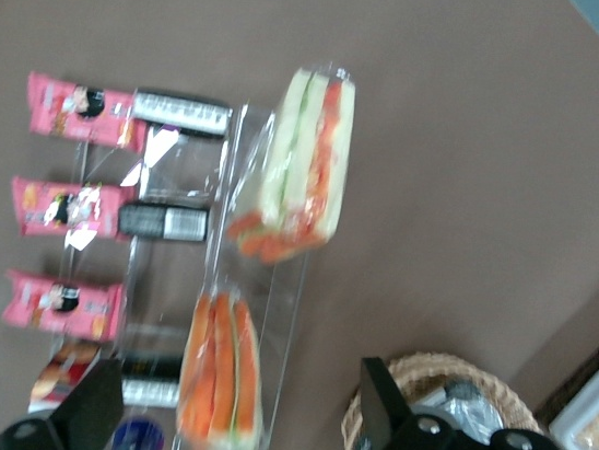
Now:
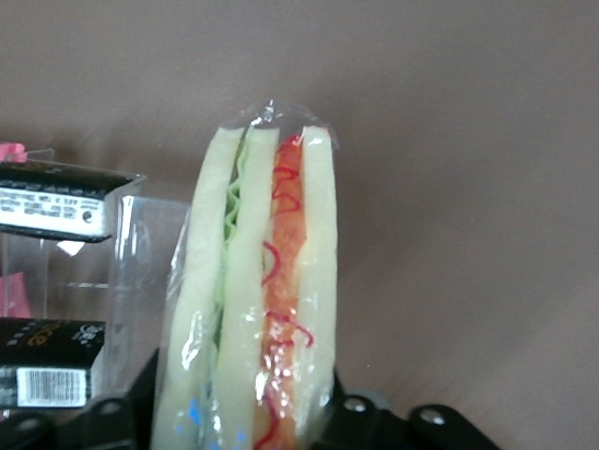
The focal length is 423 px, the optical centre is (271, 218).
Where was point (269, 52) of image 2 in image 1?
[305, 47]
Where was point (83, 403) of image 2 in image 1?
[202, 238]
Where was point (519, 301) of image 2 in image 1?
[472, 230]
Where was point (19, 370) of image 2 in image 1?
[167, 212]
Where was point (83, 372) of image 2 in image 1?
[204, 215]
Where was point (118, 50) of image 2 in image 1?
[205, 41]
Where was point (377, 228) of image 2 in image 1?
[374, 172]
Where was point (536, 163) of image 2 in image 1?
[482, 132]
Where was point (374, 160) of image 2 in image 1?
[373, 124]
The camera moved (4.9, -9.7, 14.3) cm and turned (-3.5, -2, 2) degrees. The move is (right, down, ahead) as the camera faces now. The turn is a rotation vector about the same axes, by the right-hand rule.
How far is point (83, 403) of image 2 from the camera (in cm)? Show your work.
In image 1: (202, 238)
Lens distortion: small
Without the rotation = (202, 238) rotated by (3.5, 2, -2) degrees = (217, 214)
Shift in y = 214 - 403 = -189 px
Pixels from centre = 214 - 218 = -4 px
Depth = (focal length × move down - pixels from centre × move ahead) / shift = (423 × (-9.7) - (-4) × 14.3) / (-189) = (-4103.1 - (-57.2)) / (-189) = -4045.9 / (-189) = 21.4 cm
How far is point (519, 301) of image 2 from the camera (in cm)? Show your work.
In image 1: (472, 230)
Lens distortion: small
Without the rotation = (472, 230) rotated by (3.5, 2, -2) degrees = (490, 197)
Shift in y = 197 - 301 = -104 px
Pixels from centre = 197 - 218 = -21 px
Depth = (focal length × move down - pixels from centre × move ahead) / shift = (423 × (-9.7) - (-21) × 14.3) / (-104) = (-4103.1 - (-300.3)) / (-104) = -3802.8 / (-104) = 36.6 cm
